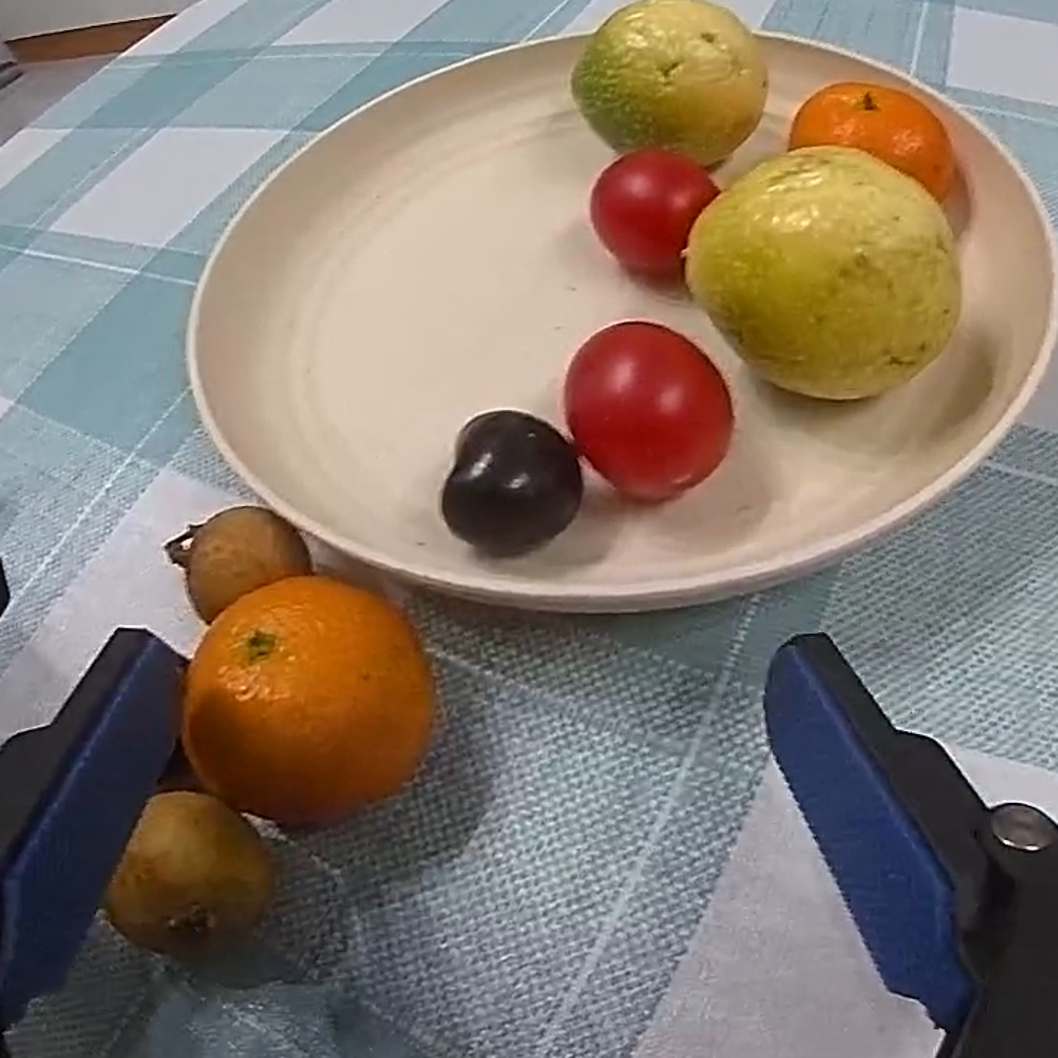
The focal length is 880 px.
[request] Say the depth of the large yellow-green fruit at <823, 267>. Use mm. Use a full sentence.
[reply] The distance between the lens and the large yellow-green fruit at <823, 267> is 136 millimetres.
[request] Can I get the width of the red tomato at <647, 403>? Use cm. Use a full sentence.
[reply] The width across the red tomato at <647, 403> works out to 3.1 centimetres.
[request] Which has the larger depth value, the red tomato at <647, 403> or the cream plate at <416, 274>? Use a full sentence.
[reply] When the red tomato at <647, 403> and the cream plate at <416, 274> are compared by camera distance, the farther is the cream plate.
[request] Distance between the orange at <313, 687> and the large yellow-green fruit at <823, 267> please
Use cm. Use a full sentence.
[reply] The distance separating the orange at <313, 687> and the large yellow-green fruit at <823, 267> is roughly 10.4 centimetres.
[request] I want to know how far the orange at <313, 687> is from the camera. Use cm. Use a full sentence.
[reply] Along the camera's viewing axis, the orange at <313, 687> is 12.0 centimetres out.
